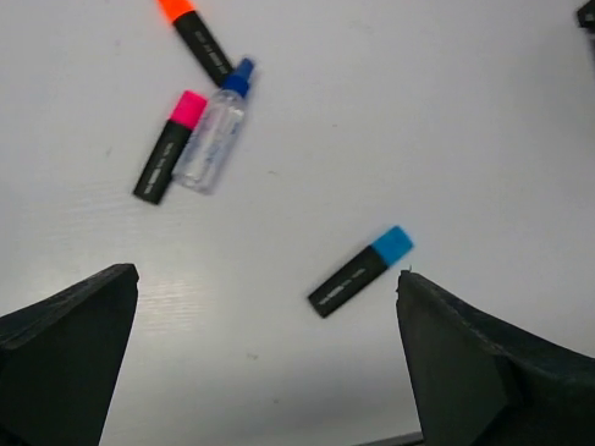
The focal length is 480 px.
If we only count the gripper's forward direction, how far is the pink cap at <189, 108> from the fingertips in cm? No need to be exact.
26

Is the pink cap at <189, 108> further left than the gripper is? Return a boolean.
true

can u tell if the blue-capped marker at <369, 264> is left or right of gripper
right

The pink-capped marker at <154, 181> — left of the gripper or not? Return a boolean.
true

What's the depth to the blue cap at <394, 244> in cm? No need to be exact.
42

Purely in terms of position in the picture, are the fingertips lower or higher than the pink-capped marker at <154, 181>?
lower

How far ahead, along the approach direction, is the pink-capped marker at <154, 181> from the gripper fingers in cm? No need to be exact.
20

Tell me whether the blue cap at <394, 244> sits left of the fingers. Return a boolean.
false

